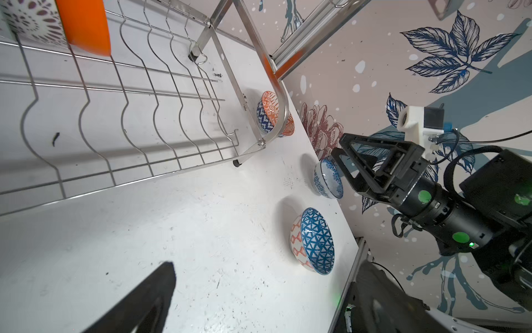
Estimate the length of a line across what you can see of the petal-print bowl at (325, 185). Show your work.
True size ≈ 11.0 cm
Edge pixels: (320, 160), (332, 198)
Apparent size = √((332 - 320)² + (198 - 160)²) = 40 px
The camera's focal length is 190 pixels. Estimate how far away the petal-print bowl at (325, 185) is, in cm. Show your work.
Distance from the camera = focal length · true size / apparent size = 190 · 11.0 / 40 = 52.2 cm
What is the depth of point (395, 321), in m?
0.068
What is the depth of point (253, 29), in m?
0.286
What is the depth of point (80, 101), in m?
0.221
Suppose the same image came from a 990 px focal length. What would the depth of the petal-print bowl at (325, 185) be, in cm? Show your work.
Distance from the camera = focal length · true size / apparent size = 990 · 11.0 / 40 = 272.2 cm
